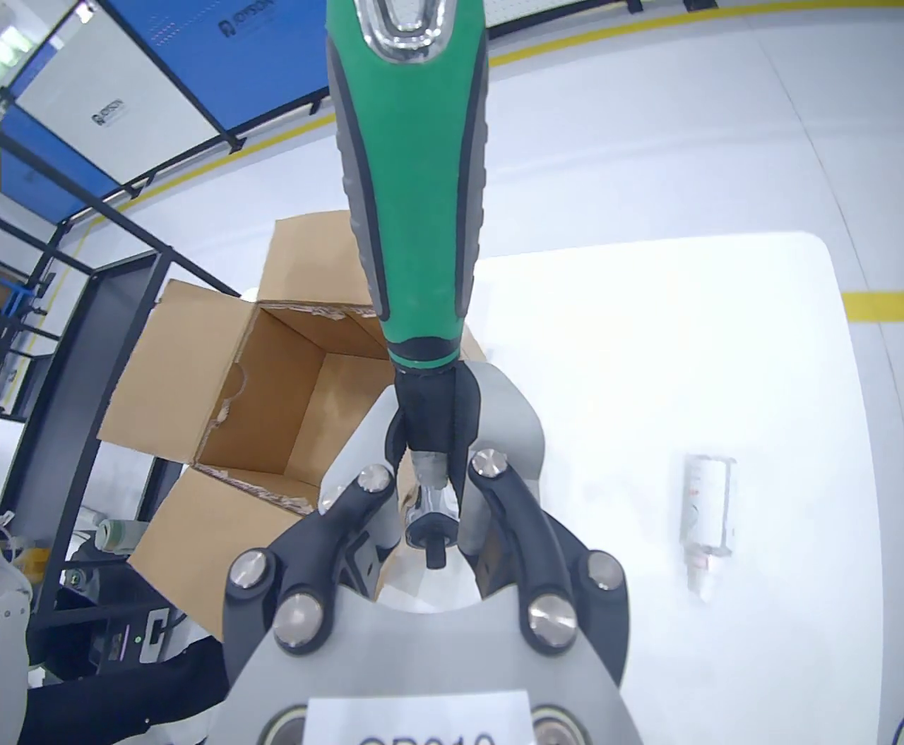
In a horizontally flipped, selfie-style version of this photo, is the box near column 282, row 396 on the right or left?
right
If the small white bottle near column 708, row 512 were picked up and set down right beside the green handle, would it have moved mostly toward the camera or away from the camera?
toward the camera
Suppose the image is a map with north at the top. Is the green handle north of the small white bottle near column 708, row 512?
yes
If tape were laid horizontally from the left edge of the picture, which would it reach using less tape, the green handle or the small white bottle near column 708, row 512?
the green handle
Suppose the green handle is moved to where the small white bottle near column 708, row 512 now sits. Which way does it go in the image, right or left?
right
Would an on-camera flash light the green handle less strongly than the small white bottle near column 708, row 512?
no
